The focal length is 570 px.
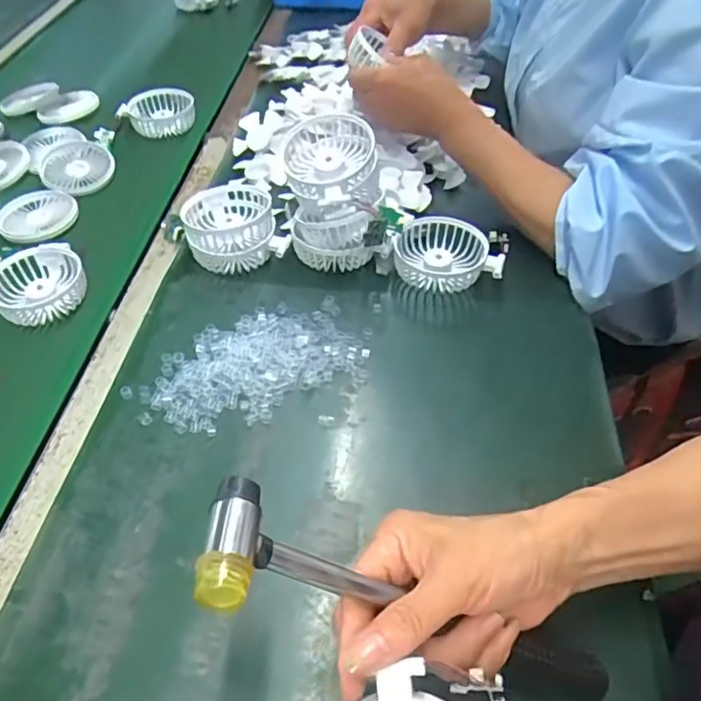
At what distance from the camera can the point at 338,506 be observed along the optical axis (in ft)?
1.324

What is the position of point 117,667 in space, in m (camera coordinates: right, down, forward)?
(-0.138, 0.189, 0.327)

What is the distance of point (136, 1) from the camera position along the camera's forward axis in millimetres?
1340

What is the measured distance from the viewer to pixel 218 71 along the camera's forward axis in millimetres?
1143

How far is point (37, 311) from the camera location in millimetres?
514

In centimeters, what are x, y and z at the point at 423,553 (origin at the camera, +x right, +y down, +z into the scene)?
(3.7, 10.3, 28.8)

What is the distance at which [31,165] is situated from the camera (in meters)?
0.703

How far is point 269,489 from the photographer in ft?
1.337

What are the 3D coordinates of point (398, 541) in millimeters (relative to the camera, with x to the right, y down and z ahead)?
(24, 99, 294)

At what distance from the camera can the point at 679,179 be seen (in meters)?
0.479

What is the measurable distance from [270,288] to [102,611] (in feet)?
1.026

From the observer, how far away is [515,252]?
59.2 centimetres

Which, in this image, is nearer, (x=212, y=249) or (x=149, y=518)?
(x=149, y=518)

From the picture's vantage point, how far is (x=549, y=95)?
60.1 centimetres

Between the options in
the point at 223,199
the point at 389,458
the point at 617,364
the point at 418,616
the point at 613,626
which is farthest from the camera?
the point at 617,364

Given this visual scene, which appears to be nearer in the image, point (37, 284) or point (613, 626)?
point (613, 626)

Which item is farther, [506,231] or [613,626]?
[506,231]

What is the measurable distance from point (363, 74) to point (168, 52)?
731 millimetres

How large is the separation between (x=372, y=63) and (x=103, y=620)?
1.900 feet

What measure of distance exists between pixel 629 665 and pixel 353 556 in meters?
0.175

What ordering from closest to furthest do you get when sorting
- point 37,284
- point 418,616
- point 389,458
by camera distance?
point 418,616 < point 389,458 < point 37,284

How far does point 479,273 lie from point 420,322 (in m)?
0.076

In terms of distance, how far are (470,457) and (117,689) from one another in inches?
11.12
